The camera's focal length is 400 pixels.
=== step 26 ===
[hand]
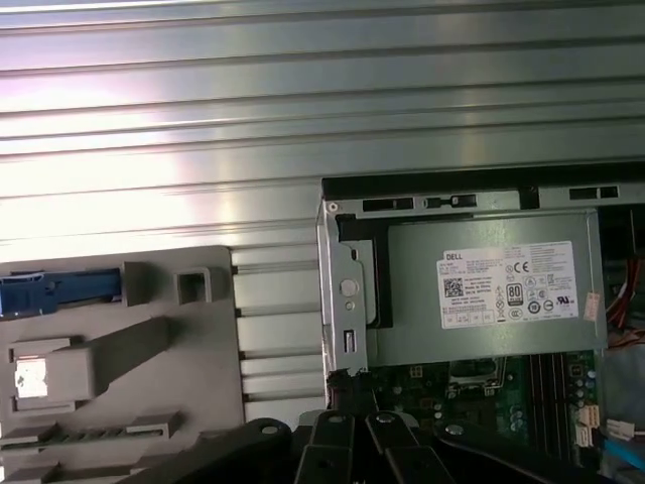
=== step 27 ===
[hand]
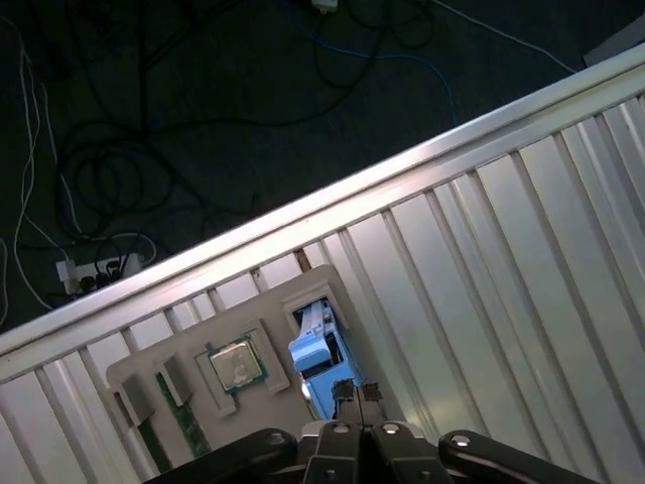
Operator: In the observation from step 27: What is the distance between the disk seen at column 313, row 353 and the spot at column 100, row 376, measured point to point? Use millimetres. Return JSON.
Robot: {"value_mm": 237}
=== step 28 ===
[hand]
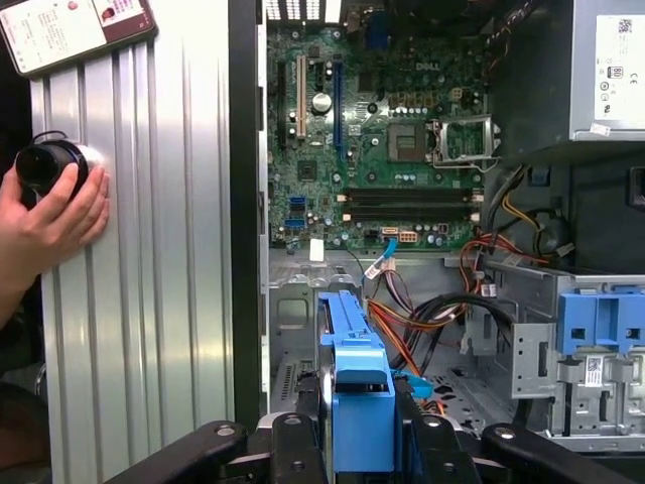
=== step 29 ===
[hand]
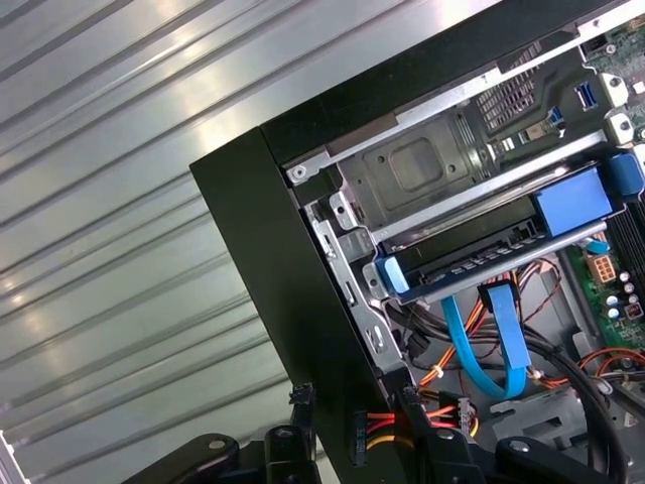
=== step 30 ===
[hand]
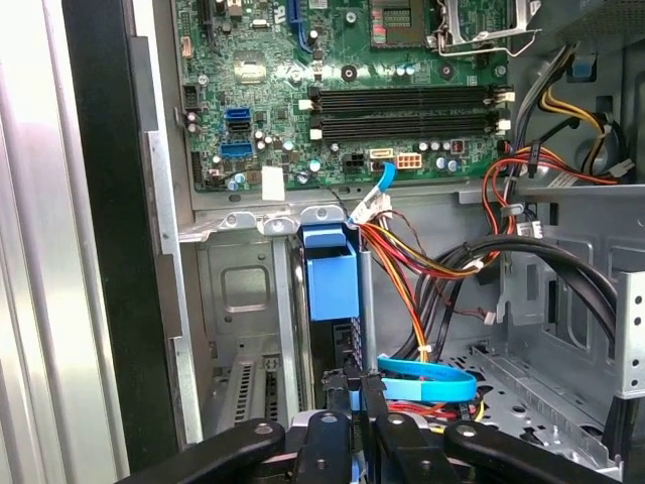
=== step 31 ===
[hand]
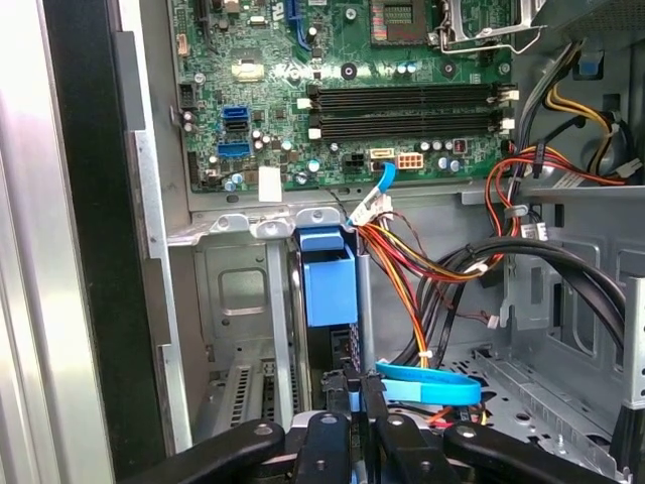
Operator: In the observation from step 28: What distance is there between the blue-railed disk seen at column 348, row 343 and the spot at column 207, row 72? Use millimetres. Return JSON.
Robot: {"value_mm": 405}
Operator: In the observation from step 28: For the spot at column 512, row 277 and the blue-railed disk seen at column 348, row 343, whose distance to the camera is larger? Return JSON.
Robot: {"value": "spot at column 512, row 277"}
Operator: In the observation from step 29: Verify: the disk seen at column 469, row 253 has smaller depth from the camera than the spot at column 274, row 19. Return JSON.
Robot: {"value": true}
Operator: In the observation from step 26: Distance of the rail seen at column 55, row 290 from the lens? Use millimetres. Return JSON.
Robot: {"value_mm": 245}
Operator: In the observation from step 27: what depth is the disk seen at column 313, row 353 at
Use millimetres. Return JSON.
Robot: {"value_mm": 189}
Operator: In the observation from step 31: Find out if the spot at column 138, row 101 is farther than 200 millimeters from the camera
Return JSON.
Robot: {"value": false}
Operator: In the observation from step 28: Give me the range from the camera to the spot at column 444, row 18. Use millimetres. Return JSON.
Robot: {"value_mm": 354}
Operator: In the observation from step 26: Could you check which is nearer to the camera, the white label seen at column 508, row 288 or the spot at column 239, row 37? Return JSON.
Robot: {"value": "white label seen at column 508, row 288"}
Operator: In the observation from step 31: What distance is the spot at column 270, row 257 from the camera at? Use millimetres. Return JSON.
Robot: {"value_mm": 162}
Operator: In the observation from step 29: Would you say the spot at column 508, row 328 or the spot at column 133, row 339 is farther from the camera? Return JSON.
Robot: {"value": "spot at column 133, row 339"}
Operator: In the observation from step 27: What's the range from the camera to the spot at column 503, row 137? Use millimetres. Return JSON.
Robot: {"value_mm": 329}
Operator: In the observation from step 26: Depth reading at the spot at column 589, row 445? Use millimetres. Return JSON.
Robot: {"value_mm": 351}
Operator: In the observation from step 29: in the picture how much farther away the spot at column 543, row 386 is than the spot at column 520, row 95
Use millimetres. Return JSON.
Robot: {"value_mm": 59}
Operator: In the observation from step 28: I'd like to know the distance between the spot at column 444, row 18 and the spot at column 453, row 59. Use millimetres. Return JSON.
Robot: {"value_mm": 89}
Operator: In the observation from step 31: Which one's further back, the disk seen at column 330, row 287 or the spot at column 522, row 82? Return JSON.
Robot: {"value": "spot at column 522, row 82"}
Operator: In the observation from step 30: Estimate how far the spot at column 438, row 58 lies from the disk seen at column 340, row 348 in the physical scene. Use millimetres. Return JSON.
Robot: {"value_mm": 240}
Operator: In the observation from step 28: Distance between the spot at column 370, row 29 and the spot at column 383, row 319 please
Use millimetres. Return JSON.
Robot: {"value_mm": 308}
